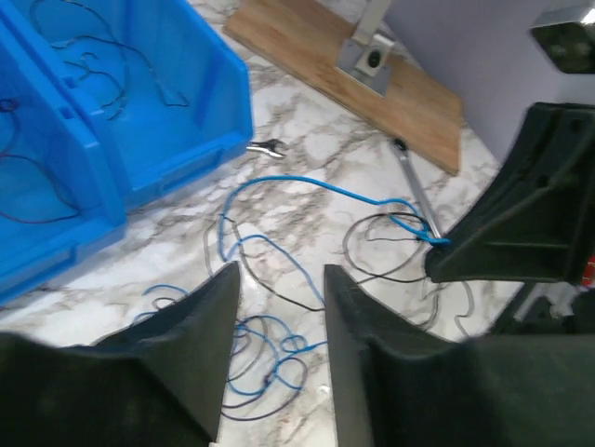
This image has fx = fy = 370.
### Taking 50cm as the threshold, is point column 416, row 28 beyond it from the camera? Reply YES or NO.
YES

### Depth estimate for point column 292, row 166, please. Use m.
Close to 0.47m.

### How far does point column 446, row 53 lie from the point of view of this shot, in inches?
29in, roughly.

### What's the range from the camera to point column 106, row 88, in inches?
Somewhere near 15in.

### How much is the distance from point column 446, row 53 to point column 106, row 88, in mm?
Best guess: 642mm.

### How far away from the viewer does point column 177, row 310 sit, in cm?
It's about 9cm away.

